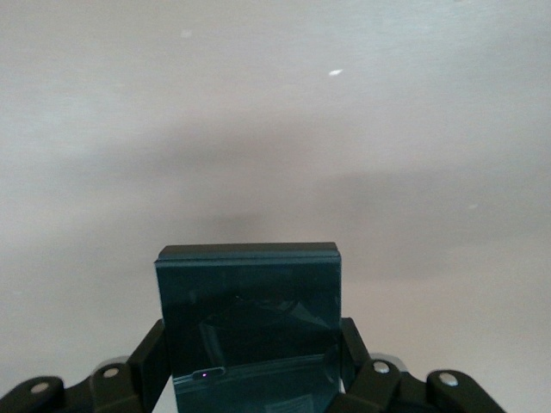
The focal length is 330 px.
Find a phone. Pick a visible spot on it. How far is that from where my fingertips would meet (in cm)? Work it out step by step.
Where the fingertips would meet: pixel (255, 329), depth: about 16.4 cm
Phone: pixel (251, 310), depth: about 13.4 cm
Ahead = object depth - fingertip depth = 13.4 - 16.4 = -3.0 cm
Right of the fingertips: about 0.1 cm
Down from the fingertips: about -1.9 cm
Straight-line distance = sqrt(ahead^2 + right^2 + down^2) = sqrt((-3.0)^2 + 0.1^2 + (-1.9)^2) = 3.6 cm
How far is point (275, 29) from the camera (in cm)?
20.9
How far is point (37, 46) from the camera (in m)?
0.219
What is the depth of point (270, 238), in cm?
25.7
